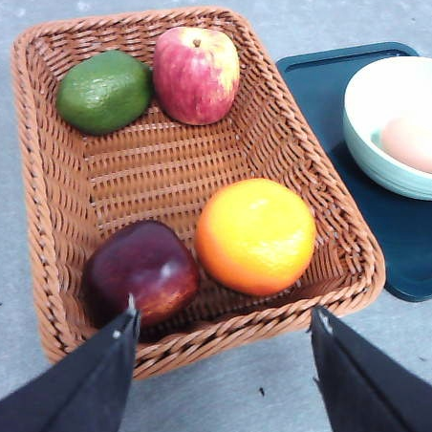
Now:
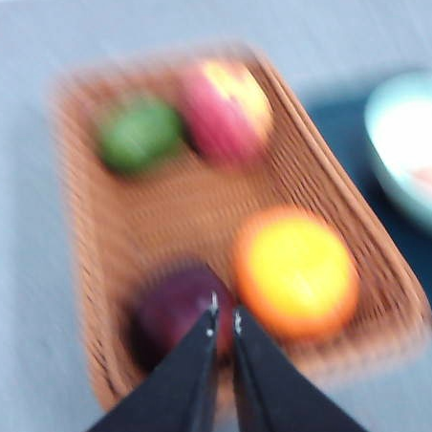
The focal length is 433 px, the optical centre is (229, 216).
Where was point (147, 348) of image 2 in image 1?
[101, 307]
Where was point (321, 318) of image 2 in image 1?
[279, 280]
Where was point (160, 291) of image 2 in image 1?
[115, 249]
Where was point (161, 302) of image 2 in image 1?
[115, 261]
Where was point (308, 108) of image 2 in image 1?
[280, 63]
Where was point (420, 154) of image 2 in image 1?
[389, 114]
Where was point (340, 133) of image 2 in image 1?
[312, 90]
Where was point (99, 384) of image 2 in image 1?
[49, 344]
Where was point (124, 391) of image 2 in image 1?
[74, 350]
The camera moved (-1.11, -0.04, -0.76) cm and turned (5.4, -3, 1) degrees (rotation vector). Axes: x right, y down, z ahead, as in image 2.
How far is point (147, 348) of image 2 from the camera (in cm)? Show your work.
Same point in image 1: (101, 307)
Lens distortion: small
Corrected for the turn = (101, 307) rotated by (-5.4, 3, -1) degrees = (124, 351)
Disparity in x = 124 - 147 = -23 px
Pixels from centre = 124 - 229 = -105 px
Depth = (focal length × move right - pixels from centre × move ahead) / disparity = (433 × (-1.11) - (-105) × (-0.76)) / (-23) = (-480.63 - 79.8) / (-23) = -560.43 / (-23) = 24.4 cm
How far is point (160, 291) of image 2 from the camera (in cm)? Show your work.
Same point in image 1: (115, 249)
Lens distortion: small
Corrected for the turn = (115, 249) rotated by (-5.4, 3, -1) degrees = (139, 292)
Disparity in x = 139 - 160 = -21 px
Pixels from centre = 139 - 229 = -90 px
Depth = (focal length × move right - pixels from centre × move ahead) / disparity = (433 × (-1.11) - (-90) × (-0.76)) / (-21) = (-480.63 - 68.4) / (-21) = -549.03 / (-21) = 26.1 cm
